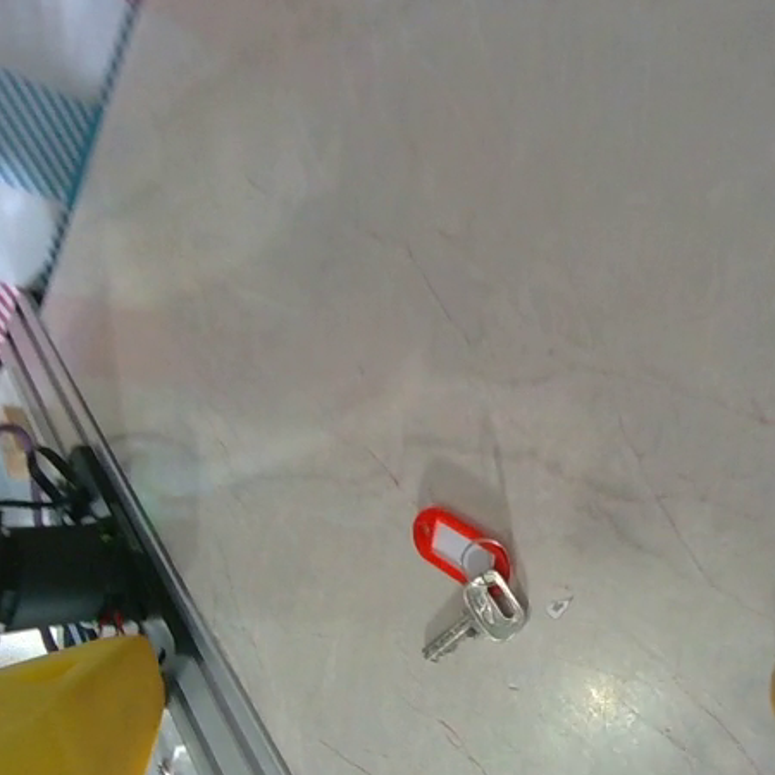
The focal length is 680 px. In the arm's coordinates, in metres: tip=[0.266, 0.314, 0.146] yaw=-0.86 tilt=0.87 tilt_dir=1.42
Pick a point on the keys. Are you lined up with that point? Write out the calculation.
Keys: at (467, 567)
Where the gripper would land, going straight down: (740, 594)
Gap right in the image ~ -0.100 m
Gap up in the image ~ 0.005 m
Image right, in the arm's axes = (cos(yaw), sin(yaw)) = (cos(-0.86), sin(-0.86)) = (0.652, -0.758)
Image up, in the arm's axes = (-sin(yaw), cos(yaw)) = (0.758, 0.652)
Move = gap right * image right + gap up * image up = -0.100 * (0.652, -0.758) + 0.005 * (0.758, 0.652) = (-0.061, 0.079) m
Target = tip + move = (0.266, 0.314) + (-0.061, 0.079) = (0.205, 0.393) m
Distance to move = sqrt((-0.061)**2 + 0.079**2) = 0.100 m
Lined up (within 0.02 m)? 0.100 >= 0.02, so no
